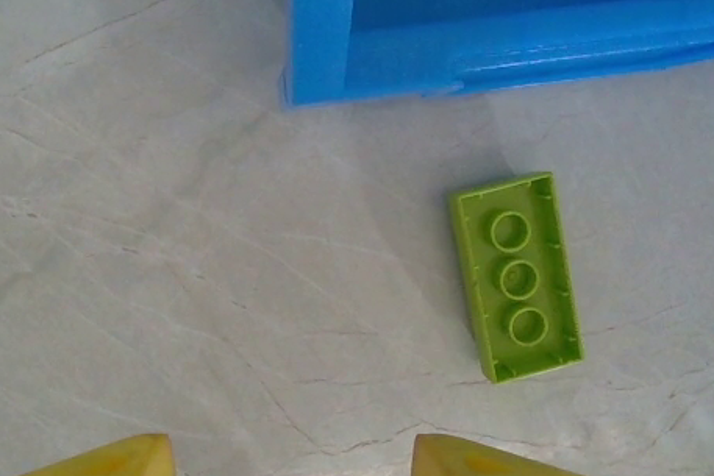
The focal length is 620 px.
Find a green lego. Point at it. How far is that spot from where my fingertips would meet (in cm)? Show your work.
Where the fingertips would meet: pixel (293, 468), depth ≈ 9.3 cm
Green lego: pixel (506, 222), depth ≈ 19.6 cm
Ahead = object depth - fingertip depth = 19.6 - 9.3 = 10.3 cm
Right of the fingertips ≈ 6.9 cm
Down from the fingertips ≈ -4.0 cm
Straight-line distance = √(ahead² + right² + down²) = √(10.3² + 6.9² + (-4.0)²) = 13.0 cm
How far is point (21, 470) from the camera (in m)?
0.20
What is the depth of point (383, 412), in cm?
21.0
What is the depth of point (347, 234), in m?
0.20
